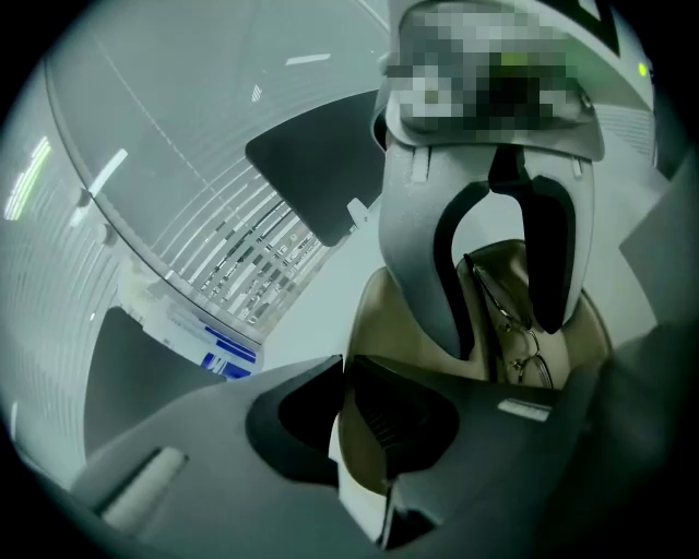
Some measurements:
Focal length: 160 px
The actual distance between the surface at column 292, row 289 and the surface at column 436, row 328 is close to 0.30 m.
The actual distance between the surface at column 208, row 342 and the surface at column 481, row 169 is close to 0.31 m.
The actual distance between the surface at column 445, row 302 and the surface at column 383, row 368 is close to 0.05 m.
